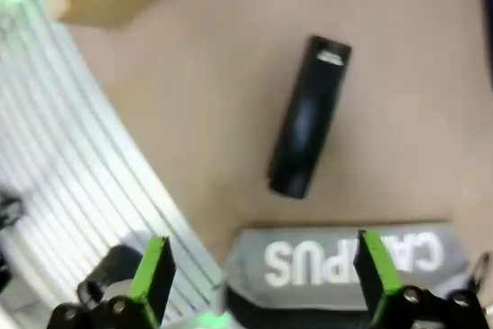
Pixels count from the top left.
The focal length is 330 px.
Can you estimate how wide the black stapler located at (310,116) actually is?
about 0.030 meters
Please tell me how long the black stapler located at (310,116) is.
about 0.110 meters
